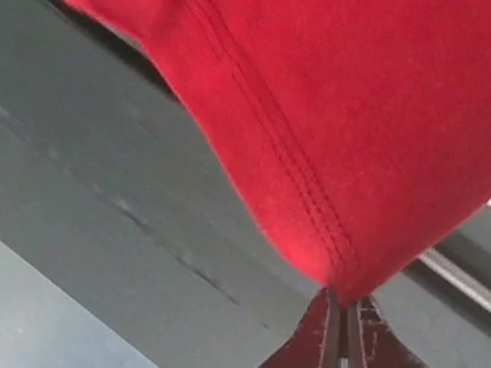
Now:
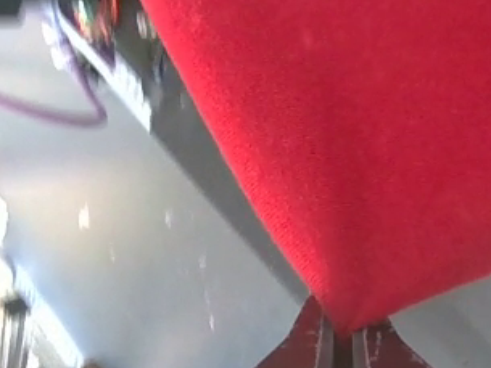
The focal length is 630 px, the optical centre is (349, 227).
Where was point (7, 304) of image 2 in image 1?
out of view
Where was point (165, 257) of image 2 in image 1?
out of view
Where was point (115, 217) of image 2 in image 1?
out of view
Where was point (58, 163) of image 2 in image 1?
out of view
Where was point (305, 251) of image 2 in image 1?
moved
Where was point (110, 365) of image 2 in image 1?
out of view
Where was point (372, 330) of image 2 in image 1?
on the gripper
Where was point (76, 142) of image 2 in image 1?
out of view
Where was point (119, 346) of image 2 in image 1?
out of view
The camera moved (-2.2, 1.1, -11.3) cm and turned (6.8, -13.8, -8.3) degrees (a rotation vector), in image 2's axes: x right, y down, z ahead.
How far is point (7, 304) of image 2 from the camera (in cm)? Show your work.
Same point in image 1: out of view, so can't triangulate
Depth by eye ≈ 74.8 cm
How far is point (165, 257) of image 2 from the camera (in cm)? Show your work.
Same point in image 1: out of view, so can't triangulate
Depth by eye ≈ 52.1 cm
